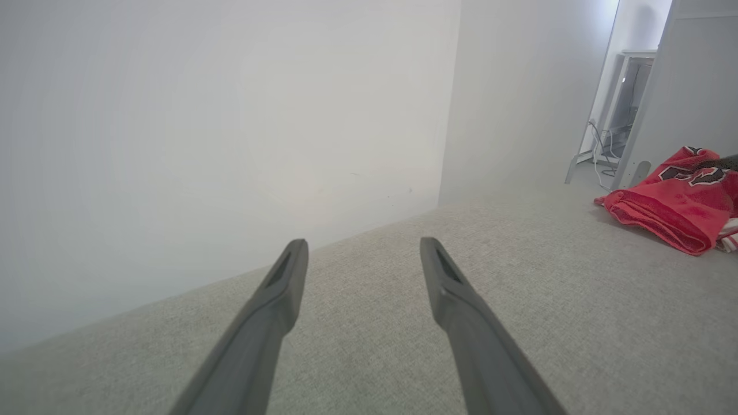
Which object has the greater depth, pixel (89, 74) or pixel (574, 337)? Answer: Pixel (89, 74).
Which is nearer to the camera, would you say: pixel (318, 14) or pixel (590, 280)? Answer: Pixel (590, 280).
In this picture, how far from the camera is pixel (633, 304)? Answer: 21.9 cm.
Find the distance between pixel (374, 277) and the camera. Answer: 26.1 cm.
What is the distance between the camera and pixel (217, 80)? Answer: 36.0 cm.
